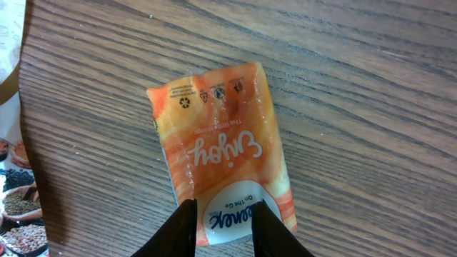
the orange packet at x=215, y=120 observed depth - 3.6 in.
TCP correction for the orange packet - 0.2 in to the left, 1.4 in up.
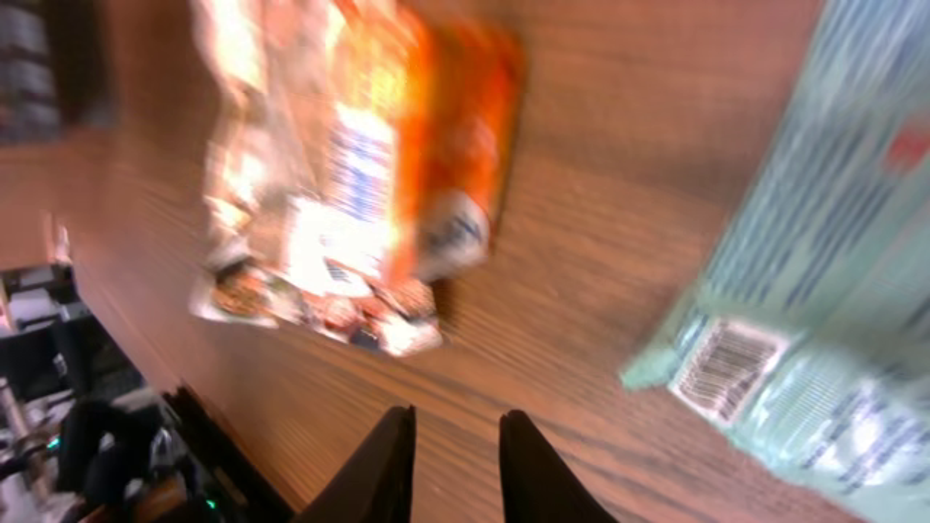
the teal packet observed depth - 4.0 in.
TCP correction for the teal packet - 2.8 in to the right, 0.4 in up.
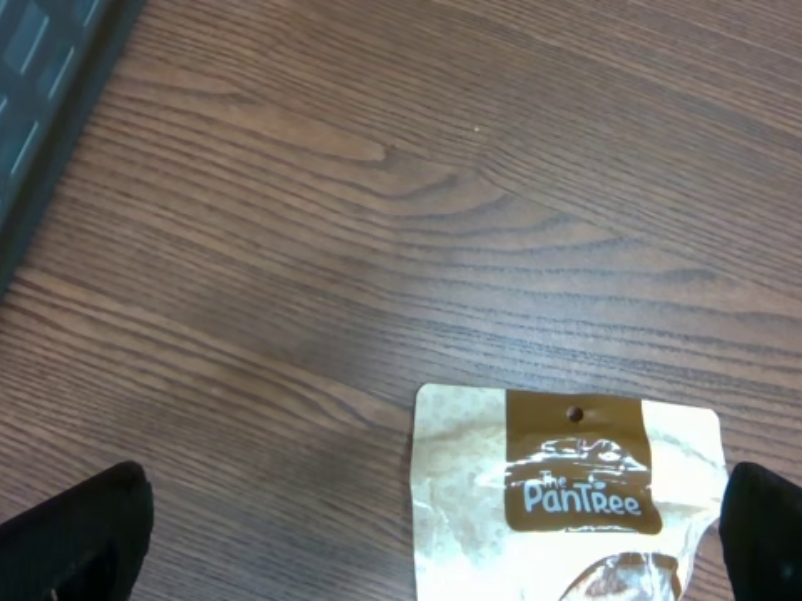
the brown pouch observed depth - 9.7 in.
